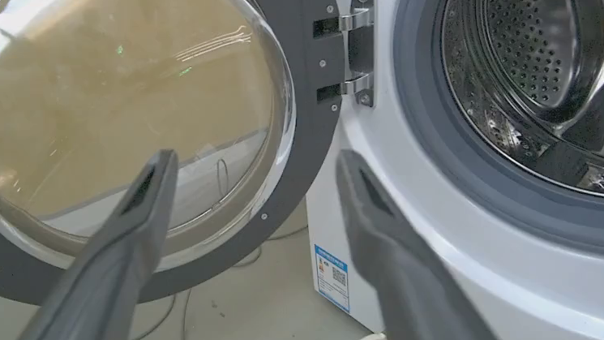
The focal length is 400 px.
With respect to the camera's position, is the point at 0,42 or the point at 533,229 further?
the point at 533,229

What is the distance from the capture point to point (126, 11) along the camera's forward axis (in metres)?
0.30

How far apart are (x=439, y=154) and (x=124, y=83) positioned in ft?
1.11

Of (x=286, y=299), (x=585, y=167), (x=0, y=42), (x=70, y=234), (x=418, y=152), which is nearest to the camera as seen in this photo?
(x=0, y=42)

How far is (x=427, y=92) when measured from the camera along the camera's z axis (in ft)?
1.50

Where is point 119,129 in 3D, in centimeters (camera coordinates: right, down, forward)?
(-16.2, -3.5, 33.3)

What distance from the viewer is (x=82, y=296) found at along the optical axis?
2.56 inches

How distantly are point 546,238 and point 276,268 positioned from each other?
54.5cm

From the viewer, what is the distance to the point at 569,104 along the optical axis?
0.70m

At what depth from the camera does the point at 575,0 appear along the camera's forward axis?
2.063ft

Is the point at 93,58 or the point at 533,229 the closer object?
the point at 93,58

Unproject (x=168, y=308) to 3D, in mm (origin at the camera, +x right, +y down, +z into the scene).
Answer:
(-262, 273, 765)

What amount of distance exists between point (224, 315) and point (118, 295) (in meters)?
0.74

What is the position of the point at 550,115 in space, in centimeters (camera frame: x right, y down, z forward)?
(42.3, -9.4, 72.5)

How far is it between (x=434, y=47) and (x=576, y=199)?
0.20 m

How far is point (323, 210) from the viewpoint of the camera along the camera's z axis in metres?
0.63

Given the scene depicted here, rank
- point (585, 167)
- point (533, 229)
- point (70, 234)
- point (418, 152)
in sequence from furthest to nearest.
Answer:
point (585, 167), point (418, 152), point (533, 229), point (70, 234)

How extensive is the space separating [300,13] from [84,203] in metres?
0.28

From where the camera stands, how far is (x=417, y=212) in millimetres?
516

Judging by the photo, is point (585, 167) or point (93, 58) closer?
point (93, 58)

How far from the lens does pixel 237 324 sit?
0.73 m

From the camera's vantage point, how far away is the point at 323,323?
0.73 m

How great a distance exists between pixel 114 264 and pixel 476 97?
72.8 centimetres
